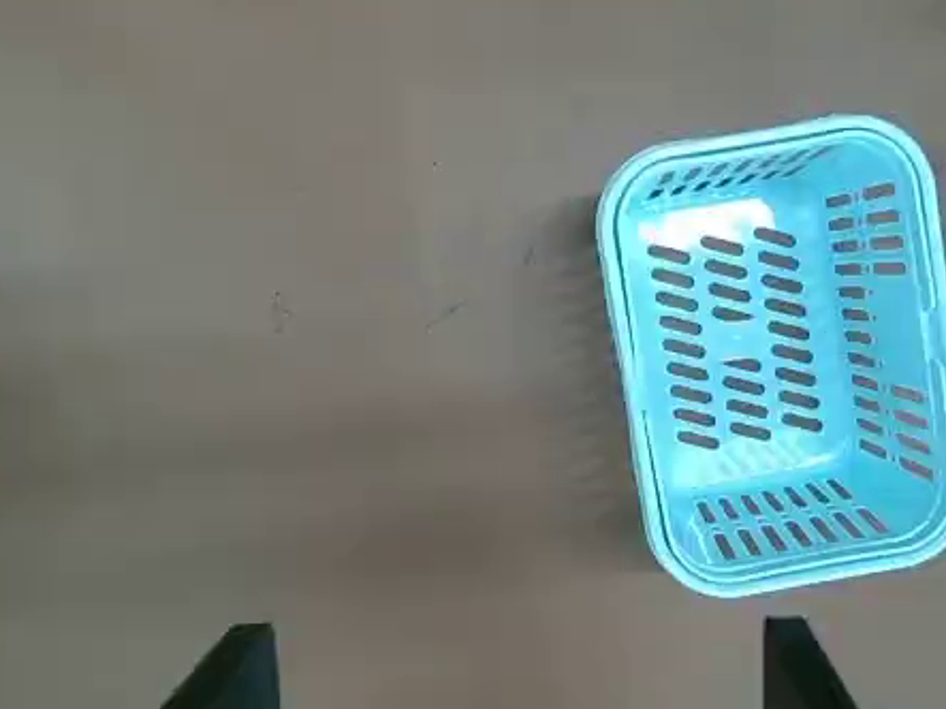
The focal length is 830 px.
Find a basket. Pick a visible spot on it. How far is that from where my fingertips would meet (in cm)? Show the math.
Where the fingertips would meet: at (527, 626), depth ≈ 15.6 cm
Basket: at (782, 353), depth ≈ 63.9 cm
Forward = object depth − fingertip depth = 63.9 − 15.6 = 48.3 cm
Right of the fingertips ≈ 17.0 cm
Down from the fingertips ≈ -4.2 cm
Straight-line distance = √(forward² + right² + down²) = √(48.3² + 17.0² + (-4.2)²) = 51.4 cm
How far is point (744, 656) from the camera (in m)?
0.66
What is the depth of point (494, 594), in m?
0.65
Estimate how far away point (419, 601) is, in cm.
65.0
